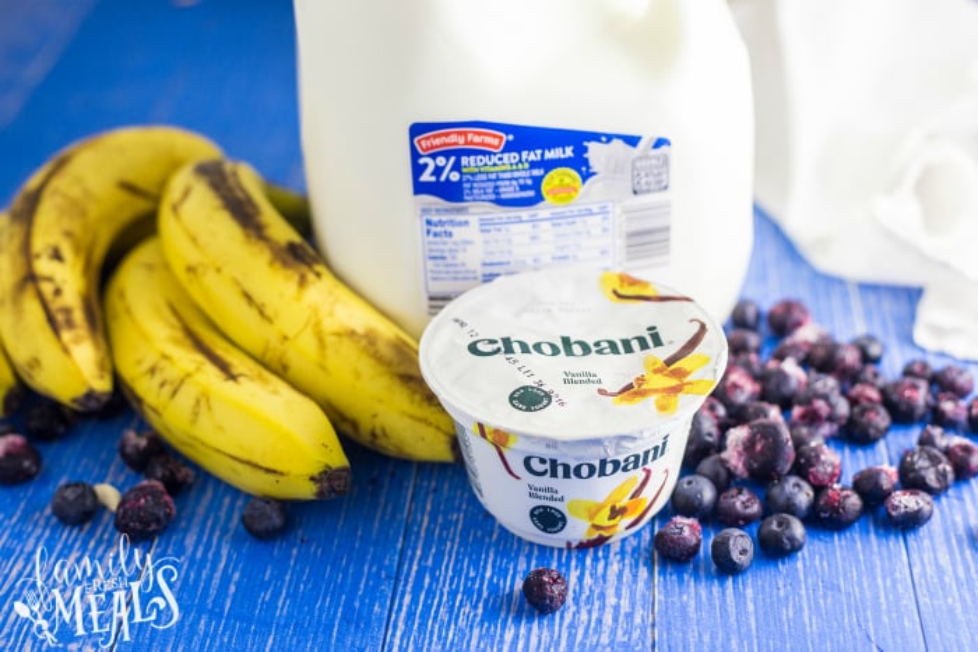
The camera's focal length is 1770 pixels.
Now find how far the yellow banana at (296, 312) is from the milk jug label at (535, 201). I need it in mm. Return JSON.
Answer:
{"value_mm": 90}
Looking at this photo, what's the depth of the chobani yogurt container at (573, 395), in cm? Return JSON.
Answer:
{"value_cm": 54.4}
